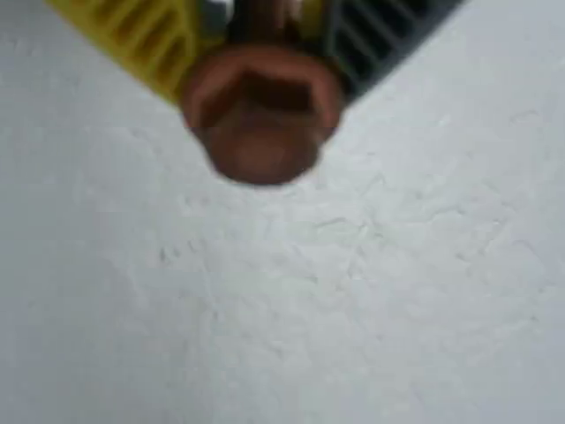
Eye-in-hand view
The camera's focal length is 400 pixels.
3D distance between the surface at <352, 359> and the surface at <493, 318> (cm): 9.3
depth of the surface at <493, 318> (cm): 25.7
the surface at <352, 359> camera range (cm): 26.9
